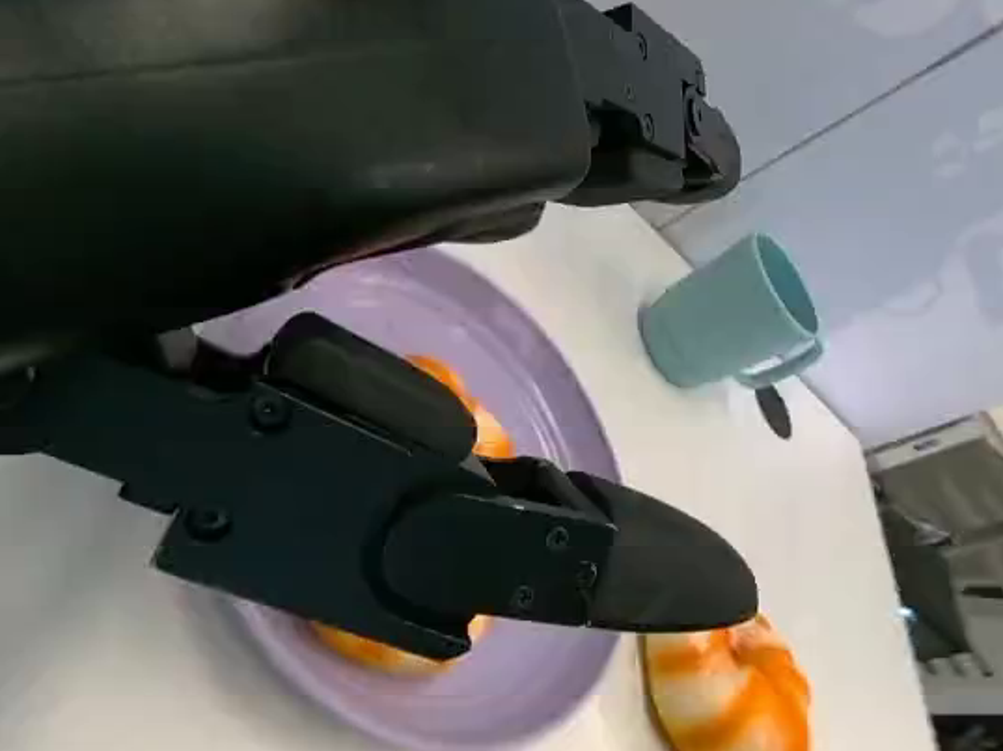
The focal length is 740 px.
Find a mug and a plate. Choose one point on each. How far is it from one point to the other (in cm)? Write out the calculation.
Mug: at (742, 312), depth ≈ 45.2 cm
Plate: at (418, 302), depth ≈ 32.1 cm
Difference in the image plane ≈ 16.7 cm
Depth difference = 45.2 − 32.1 = 13.1 cm
Total distance = √(difference in the image plane² + depth difference²) = √(16.7² + 13.1²) = 21.2 cm
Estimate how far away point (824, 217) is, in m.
0.571
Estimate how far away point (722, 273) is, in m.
0.463
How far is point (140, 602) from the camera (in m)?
0.196
